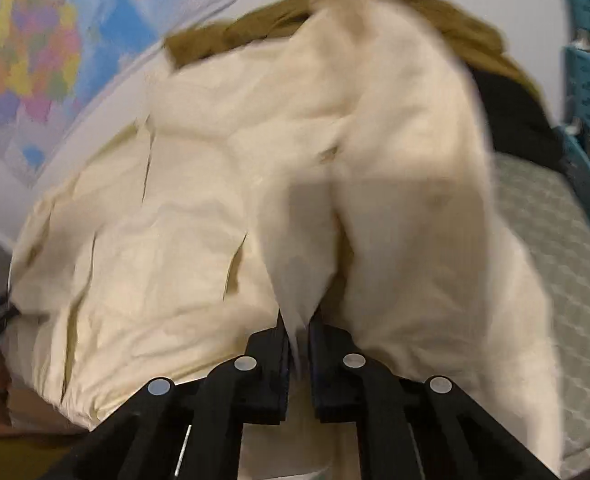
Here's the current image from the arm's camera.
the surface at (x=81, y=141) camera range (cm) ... 51.6
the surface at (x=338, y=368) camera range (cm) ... 7.4
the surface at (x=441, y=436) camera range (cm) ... 4.6
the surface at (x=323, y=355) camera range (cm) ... 8.0
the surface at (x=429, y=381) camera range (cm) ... 6.3
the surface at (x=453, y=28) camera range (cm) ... 16.0
